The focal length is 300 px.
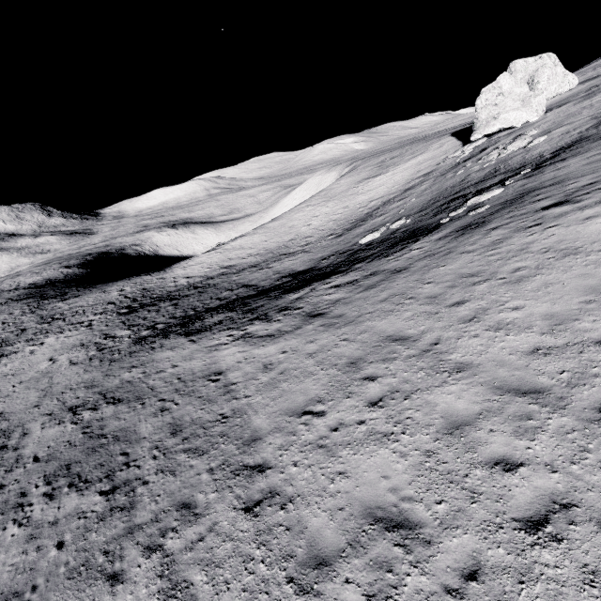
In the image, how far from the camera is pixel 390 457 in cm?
707

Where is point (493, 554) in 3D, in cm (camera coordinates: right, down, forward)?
(317, 417, 493)

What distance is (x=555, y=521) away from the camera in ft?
16.2

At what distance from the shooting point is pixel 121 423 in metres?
13.7

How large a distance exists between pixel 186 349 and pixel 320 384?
1202 centimetres

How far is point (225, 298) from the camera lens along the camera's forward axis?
28.9 metres

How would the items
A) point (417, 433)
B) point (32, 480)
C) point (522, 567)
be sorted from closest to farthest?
point (522, 567), point (417, 433), point (32, 480)

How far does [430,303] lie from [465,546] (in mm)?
7803

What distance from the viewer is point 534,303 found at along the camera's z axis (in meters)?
8.98

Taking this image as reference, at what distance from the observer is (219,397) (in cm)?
1258

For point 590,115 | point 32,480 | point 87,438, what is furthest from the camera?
point 590,115

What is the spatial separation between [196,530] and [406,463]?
5.49 m

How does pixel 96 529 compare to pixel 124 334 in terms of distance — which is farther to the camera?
pixel 124 334

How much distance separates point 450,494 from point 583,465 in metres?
2.36

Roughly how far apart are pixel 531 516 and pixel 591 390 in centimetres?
310

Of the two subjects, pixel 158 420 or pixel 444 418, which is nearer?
pixel 444 418

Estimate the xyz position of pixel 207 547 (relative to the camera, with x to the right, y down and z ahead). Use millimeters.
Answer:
(-2201, 5828, 7078)

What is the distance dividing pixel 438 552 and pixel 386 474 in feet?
5.45

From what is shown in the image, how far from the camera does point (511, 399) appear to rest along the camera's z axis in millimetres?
6969

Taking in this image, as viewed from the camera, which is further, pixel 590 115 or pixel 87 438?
pixel 590 115

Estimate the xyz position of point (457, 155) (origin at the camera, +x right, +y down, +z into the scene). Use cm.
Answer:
(1943, -1792, 3712)

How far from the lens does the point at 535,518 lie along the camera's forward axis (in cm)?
507

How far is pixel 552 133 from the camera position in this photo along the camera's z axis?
24.2 m
